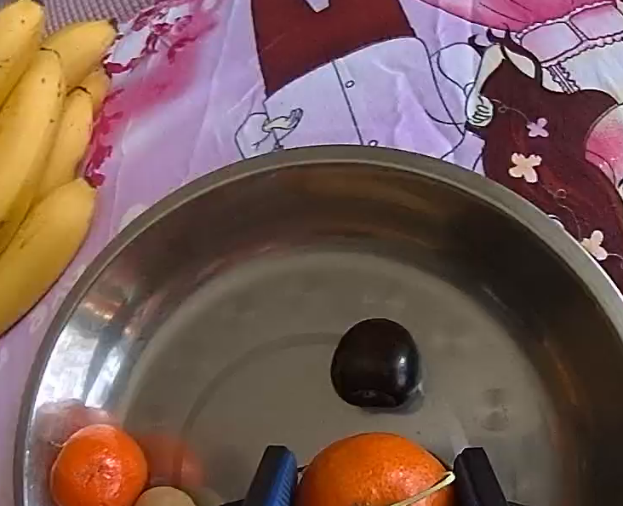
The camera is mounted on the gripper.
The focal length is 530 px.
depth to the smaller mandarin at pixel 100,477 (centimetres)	16.2
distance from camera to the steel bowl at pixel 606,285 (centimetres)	13.6
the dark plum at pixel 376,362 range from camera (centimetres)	15.8
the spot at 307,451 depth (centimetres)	17.7
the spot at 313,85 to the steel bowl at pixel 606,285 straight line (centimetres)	16.7
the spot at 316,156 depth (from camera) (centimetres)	18.6
